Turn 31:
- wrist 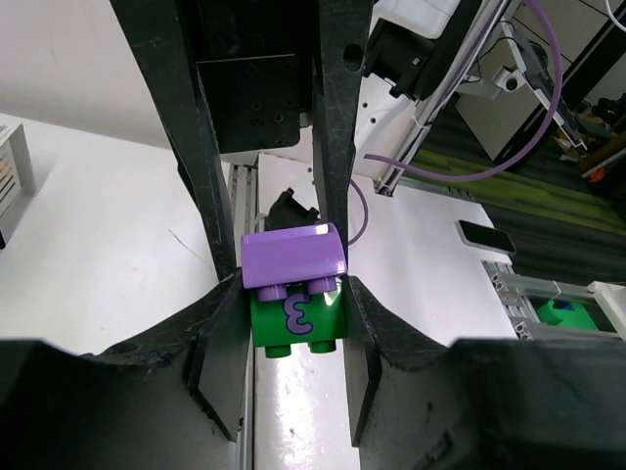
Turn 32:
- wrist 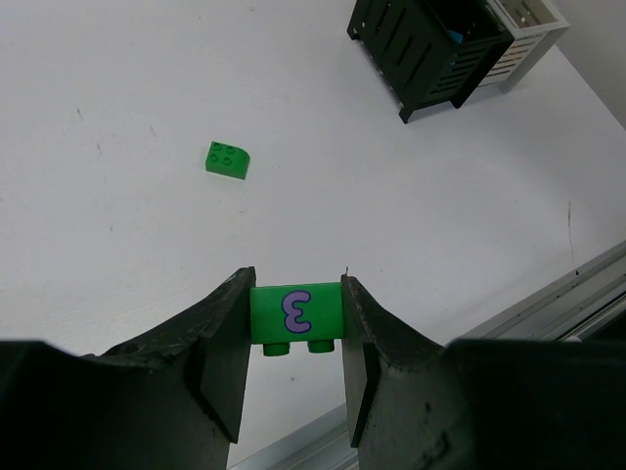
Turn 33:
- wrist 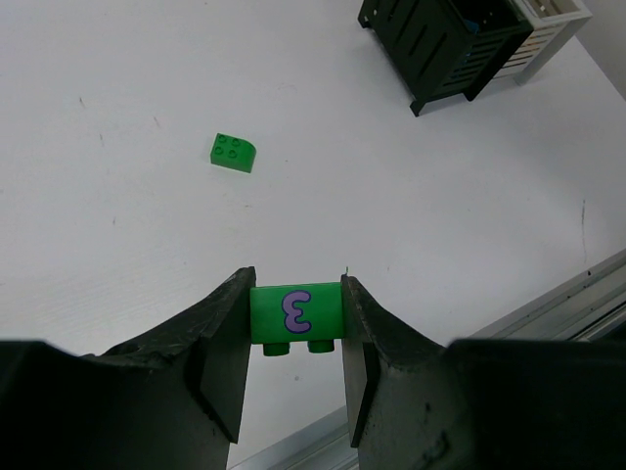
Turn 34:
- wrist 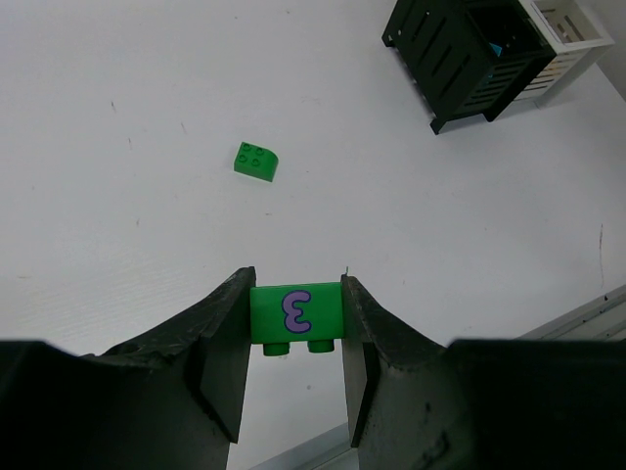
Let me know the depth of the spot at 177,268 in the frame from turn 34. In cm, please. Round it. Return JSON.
{"result_cm": 41}

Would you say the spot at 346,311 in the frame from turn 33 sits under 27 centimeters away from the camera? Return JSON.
{"result": true}

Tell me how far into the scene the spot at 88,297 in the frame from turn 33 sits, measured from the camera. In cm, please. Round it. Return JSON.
{"result_cm": 37}

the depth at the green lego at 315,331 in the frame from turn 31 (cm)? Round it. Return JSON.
{"result_cm": 12}

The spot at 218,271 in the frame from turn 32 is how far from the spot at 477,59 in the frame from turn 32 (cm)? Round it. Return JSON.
{"result_cm": 42}

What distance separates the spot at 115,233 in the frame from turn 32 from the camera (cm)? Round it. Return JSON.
{"result_cm": 41}

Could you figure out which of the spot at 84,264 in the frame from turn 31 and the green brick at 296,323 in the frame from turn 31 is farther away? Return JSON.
{"result": "spot at 84,264 in the frame from turn 31"}

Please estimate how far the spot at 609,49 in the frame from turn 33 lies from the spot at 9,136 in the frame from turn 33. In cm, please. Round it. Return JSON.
{"result_cm": 93}

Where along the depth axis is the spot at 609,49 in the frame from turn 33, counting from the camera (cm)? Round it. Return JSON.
{"result_cm": 68}

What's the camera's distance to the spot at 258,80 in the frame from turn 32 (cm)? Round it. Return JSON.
{"result_cm": 53}

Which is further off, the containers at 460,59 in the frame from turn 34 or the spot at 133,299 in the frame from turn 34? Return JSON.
{"result": "containers at 460,59 in the frame from turn 34"}

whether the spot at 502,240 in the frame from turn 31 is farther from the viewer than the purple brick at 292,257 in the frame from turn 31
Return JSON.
{"result": true}

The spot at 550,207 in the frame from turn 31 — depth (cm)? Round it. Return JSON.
{"result_cm": 321}

